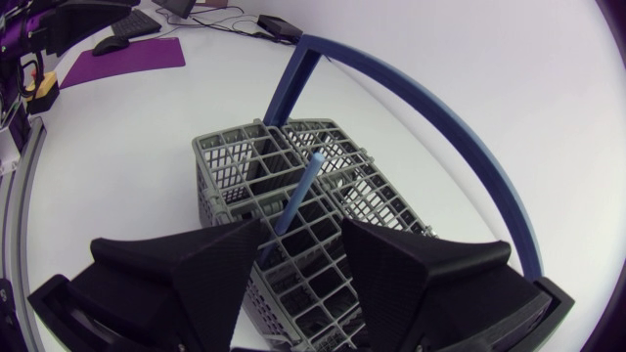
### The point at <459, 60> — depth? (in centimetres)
roughly 44.6 centimeters

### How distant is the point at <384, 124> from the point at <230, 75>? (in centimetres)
roughly 41.9 centimeters

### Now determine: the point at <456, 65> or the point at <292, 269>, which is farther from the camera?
the point at <456, 65>

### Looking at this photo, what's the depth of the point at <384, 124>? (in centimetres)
roughly 57.6 centimeters

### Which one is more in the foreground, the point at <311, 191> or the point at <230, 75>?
the point at <311, 191>

